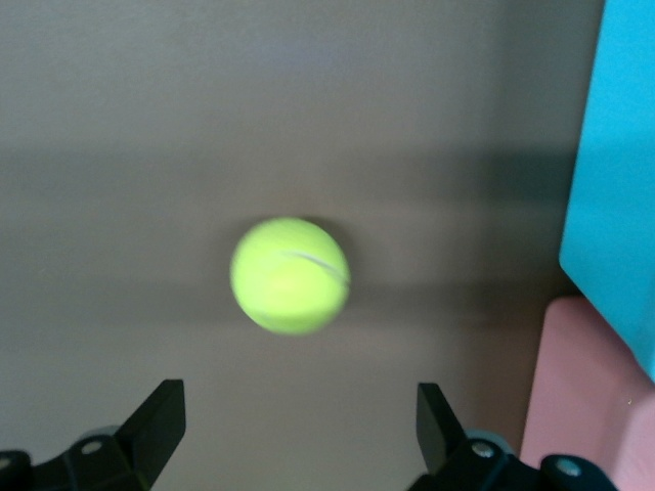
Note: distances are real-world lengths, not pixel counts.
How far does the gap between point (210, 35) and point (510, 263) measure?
0.238m

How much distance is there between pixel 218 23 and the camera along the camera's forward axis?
218 millimetres

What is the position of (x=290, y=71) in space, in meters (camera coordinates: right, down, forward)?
(-0.023, -0.102, 0.228)

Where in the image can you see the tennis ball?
(292, 274)

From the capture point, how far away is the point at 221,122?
0.785 ft

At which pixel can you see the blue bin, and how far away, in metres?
[619,184], 0.191 metres

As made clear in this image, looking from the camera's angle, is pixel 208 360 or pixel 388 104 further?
pixel 208 360

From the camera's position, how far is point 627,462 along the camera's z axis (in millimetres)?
190

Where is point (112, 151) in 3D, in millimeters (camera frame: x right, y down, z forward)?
(-137, -60, 247)

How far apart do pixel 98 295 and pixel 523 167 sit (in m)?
0.306

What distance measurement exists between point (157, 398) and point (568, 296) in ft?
0.897

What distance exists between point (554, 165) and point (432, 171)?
0.250 ft

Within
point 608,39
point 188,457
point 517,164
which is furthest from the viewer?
point 188,457

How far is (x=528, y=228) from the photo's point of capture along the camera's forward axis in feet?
0.864

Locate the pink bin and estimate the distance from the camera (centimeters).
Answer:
[583, 410], 22.3 centimeters

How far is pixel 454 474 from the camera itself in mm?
95

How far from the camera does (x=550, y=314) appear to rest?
26.8 cm

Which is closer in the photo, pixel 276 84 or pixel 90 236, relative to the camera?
pixel 276 84

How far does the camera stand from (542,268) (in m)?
0.275

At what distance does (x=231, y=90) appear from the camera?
0.232 meters
